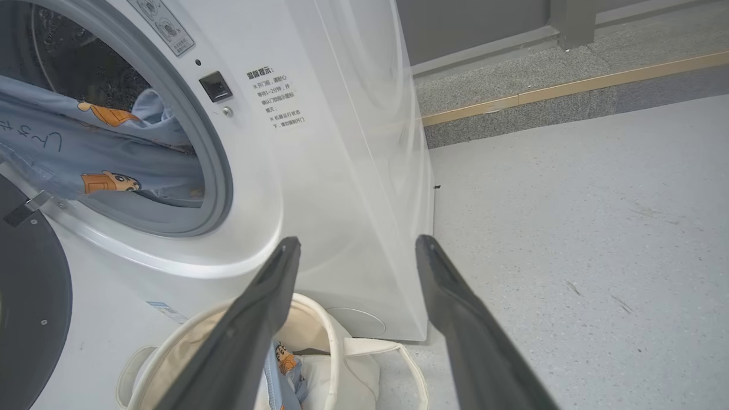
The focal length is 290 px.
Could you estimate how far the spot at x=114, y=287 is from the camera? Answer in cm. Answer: 57 cm
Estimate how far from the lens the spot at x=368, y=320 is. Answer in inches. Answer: 18 in
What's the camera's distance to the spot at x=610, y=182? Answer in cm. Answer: 64 cm
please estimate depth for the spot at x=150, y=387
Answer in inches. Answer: 15 in
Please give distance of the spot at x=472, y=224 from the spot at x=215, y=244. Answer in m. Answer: 0.53 m
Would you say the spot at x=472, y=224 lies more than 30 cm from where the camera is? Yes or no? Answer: yes
